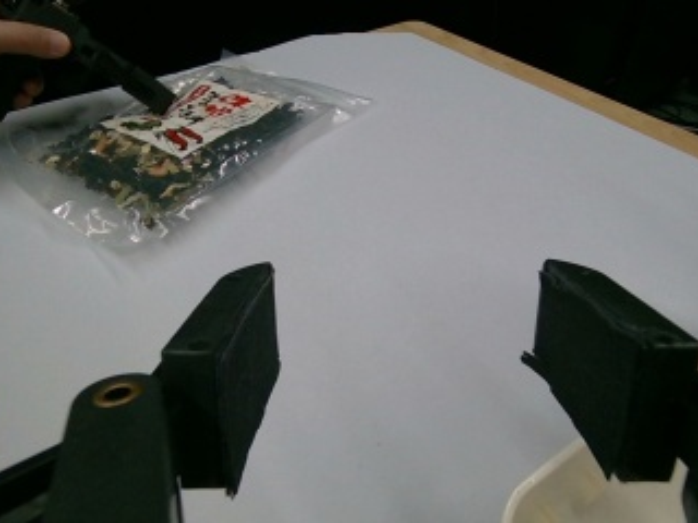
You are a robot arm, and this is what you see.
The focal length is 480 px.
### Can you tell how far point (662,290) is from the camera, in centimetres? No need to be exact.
I'd say 27cm.

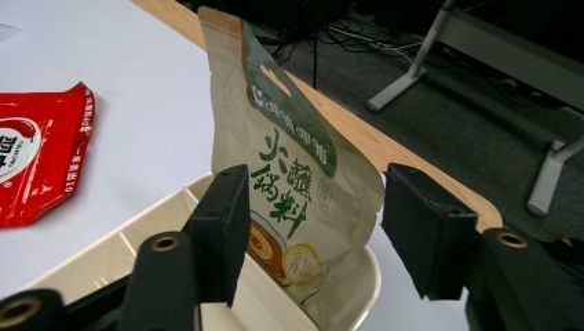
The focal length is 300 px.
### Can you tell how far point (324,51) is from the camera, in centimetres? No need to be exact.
I'd say 169cm.

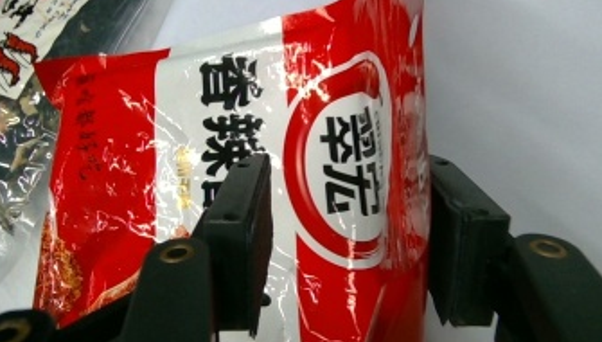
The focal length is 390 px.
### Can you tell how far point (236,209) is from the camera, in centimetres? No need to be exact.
I'd say 8cm.

